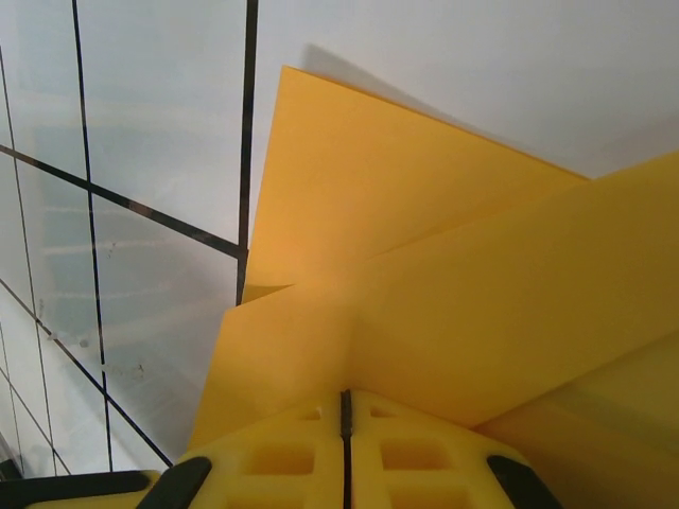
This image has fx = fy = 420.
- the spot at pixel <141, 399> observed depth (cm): 17.3
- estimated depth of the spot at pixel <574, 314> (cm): 6.1
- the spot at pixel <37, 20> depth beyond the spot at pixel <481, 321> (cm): 10.2
